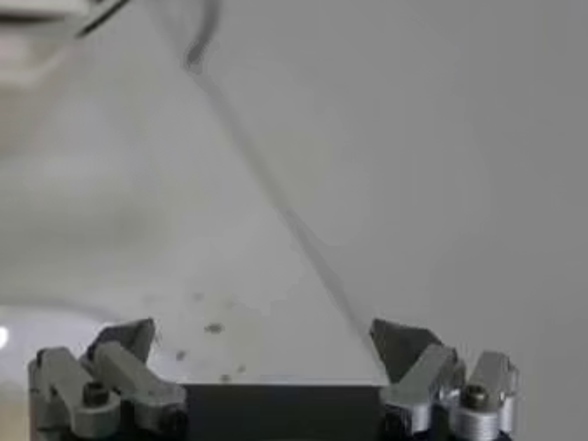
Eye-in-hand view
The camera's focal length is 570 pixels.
In this image, the depth of the spot at pixel x=423, y=21 is roughly 50 centimeters.
In camera coordinates, the spot at pixel x=245, y=42 has a depth of 59 centimeters.
Between the spot at pixel x=21, y=53 and the spot at pixel x=278, y=260, the distance is 25 centimeters.
Of the spot at pixel x=180, y=98 and the spot at pixel x=21, y=53, the camera is farther from the spot at pixel x=180, y=98.
The camera is separated from the spot at pixel x=391, y=265 by 55 centimeters.
The spot at pixel x=180, y=98 and the spot at pixel x=316, y=412 are 40 centimeters apart.
The image puts the spot at pixel x=278, y=260 at a depth of 48 centimeters.
The z-distance from the camera to the spot at pixel x=316, y=412 is 16 centimeters.
